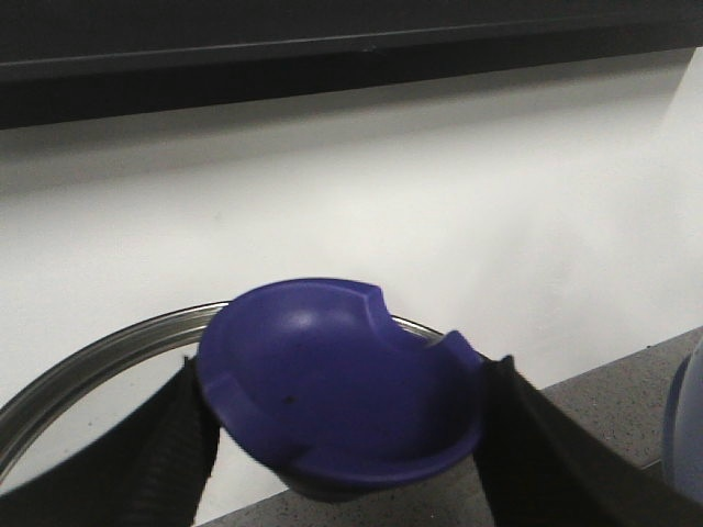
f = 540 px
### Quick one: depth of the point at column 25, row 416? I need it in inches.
Around 5.7 in.

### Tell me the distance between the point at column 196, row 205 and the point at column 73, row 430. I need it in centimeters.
roughly 15.0 cm

